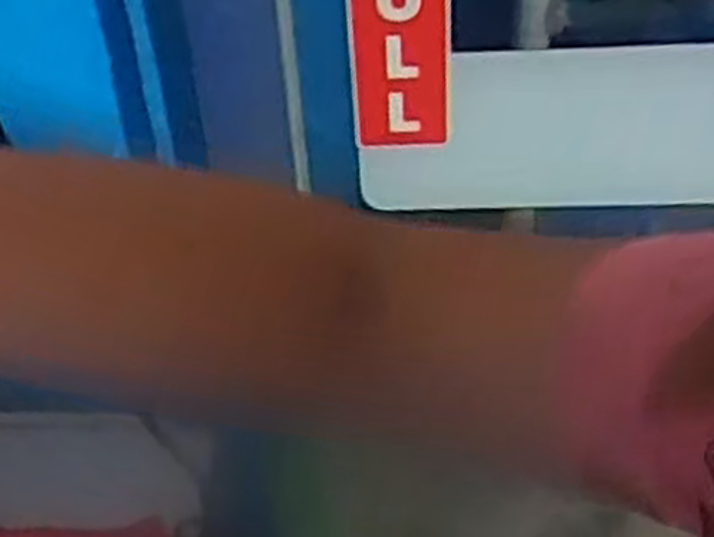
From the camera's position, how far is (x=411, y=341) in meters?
0.365

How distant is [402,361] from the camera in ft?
1.205

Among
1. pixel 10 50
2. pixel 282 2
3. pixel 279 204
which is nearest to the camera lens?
pixel 279 204

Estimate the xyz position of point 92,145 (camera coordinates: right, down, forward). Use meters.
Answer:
(-0.155, -0.072, 0.641)

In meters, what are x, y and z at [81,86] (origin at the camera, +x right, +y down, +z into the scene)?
(-0.157, -0.103, 0.621)

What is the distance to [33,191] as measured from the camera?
0.335m

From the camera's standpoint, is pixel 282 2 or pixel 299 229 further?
pixel 282 2

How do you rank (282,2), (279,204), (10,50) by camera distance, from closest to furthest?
(279,204) → (282,2) → (10,50)

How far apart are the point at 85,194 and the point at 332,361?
9.8 centimetres

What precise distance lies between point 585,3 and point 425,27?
122.2cm

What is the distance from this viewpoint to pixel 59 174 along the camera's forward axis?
13.37 inches

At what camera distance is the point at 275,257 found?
0.364 meters

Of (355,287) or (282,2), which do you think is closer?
(355,287)

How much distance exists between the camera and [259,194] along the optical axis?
1.194 feet

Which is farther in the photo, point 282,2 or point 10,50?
point 10,50

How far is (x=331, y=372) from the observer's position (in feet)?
1.208

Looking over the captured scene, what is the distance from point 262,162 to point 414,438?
30.4 cm

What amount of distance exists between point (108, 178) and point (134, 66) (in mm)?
271

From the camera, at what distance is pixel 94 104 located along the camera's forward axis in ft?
2.056

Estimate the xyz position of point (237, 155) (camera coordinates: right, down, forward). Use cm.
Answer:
(-7.0, -6.5, 63.9)

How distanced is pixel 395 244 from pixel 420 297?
0.79 inches

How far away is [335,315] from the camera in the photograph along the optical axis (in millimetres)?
367
